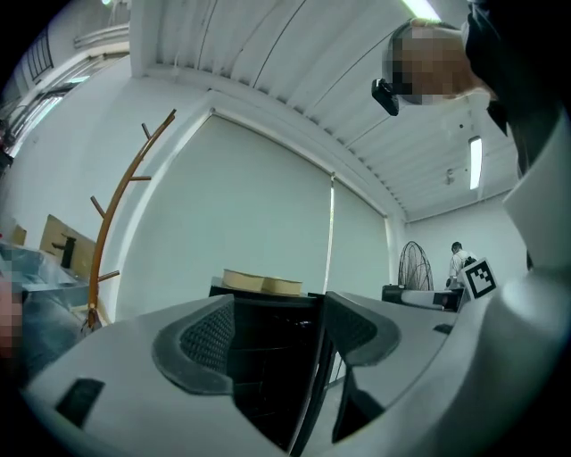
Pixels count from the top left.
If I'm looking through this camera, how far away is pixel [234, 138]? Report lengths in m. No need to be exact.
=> The camera is 1.21 meters from pixel [234, 138].
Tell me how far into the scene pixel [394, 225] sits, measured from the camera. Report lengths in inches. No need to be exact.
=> 94 inches from the camera.
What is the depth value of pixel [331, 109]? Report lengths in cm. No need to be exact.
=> Somewhere near 126 centimeters.
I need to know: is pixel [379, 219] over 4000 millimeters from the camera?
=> Nope
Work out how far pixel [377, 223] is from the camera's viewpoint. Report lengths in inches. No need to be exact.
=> The depth is 91 inches.
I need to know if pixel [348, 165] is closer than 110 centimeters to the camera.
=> Nope
